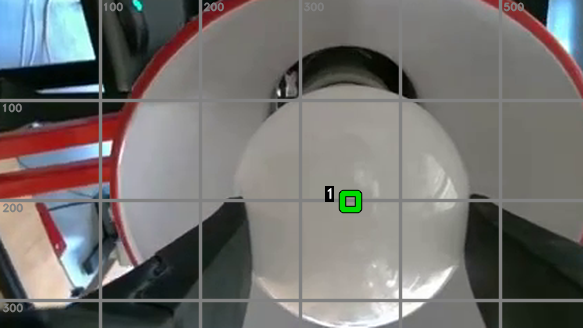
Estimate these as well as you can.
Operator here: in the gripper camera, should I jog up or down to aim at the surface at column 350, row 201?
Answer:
Up.
